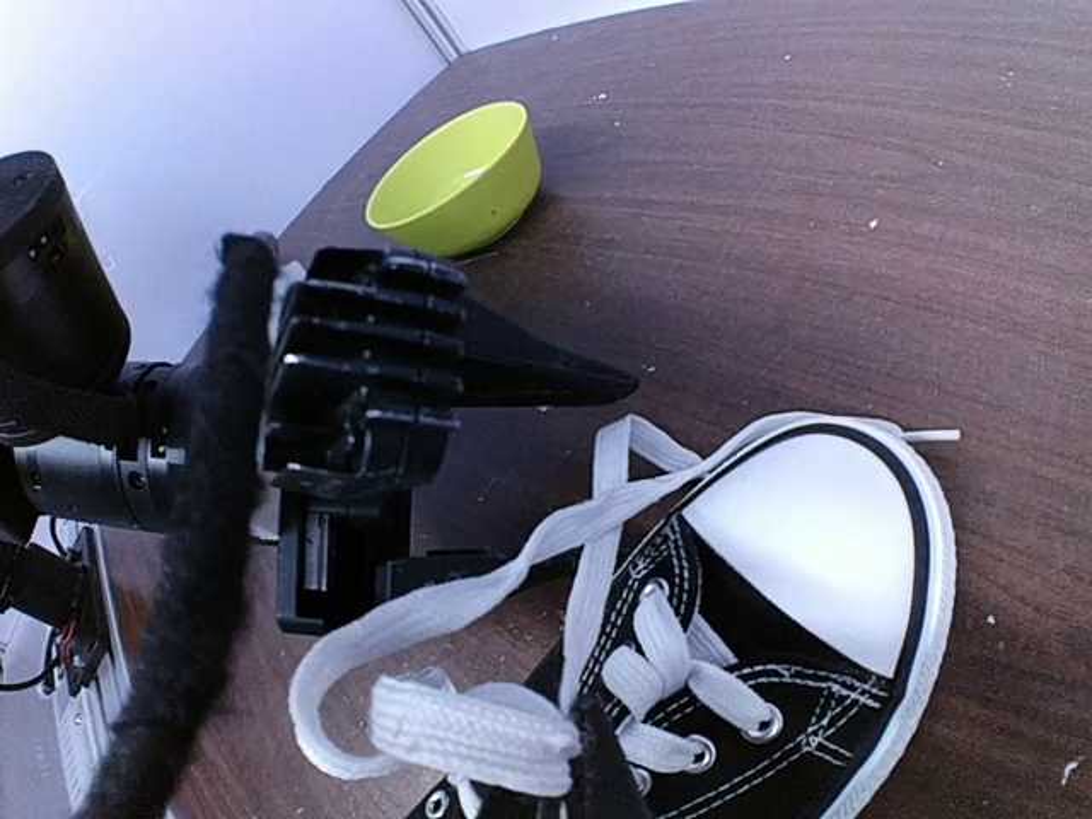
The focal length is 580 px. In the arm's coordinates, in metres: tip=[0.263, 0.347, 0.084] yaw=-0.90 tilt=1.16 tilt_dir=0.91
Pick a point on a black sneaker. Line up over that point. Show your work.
Black sneaker: at (763, 649)
Going straight down, the gripper lands at: (563, 716)
Offset right in the picture ≈ 0.030 m
Offset up in the picture ≈ 0.016 m
Picture right, in the arm's axes = (cos(yaw), sin(yaw)) = (cos(-0.90), sin(-0.90)) = (0.622, -0.783)
Picture up, in the arm's axes = (-sin(yaw), cos(yaw)) = (0.783, 0.622)
Move = offset right × picture right + offset up × picture up = 0.030 × (0.622, -0.783) + 0.016 × (0.783, 0.622) = (0.031, -0.014) m
Goal = tip + move = (0.263, 0.347) + (0.031, -0.014) = (0.294, 0.333) m
Distance to move = √(0.031² + (-0.014)²) = 0.034 m
Lined up already (within 0.02 m)? 0.034 ≥ 0.02, so no
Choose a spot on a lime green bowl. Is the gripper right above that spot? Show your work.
Lime green bowl: at (449, 209)
Going straight down, the gripper lands at: (563, 716)
Offset right in the picture ≈ -0.070 m
Offset up in the picture ≈ 0.241 m
Picture right, in the arm's axes = (cos(yaw), sin(yaw)) = (cos(-0.90), sin(-0.90)) = (0.622, -0.783)
Picture up, in the arm's axes = (-sin(yaw), cos(yaw)) = (0.783, 0.622)
Move = offset right × picture right + offset up × picture up = -0.070 × (0.622, -0.783) + 0.241 × (0.783, 0.622) = (0.145, 0.205) m
Goal = tip + move = (0.263, 0.347) + (0.145, 0.205) = (0.408, 0.552) m
Distance to move = √(0.145² + 0.205²) = 0.251 m
Lined up (within 0.02 m)? 0.251 ≥ 0.02, so no
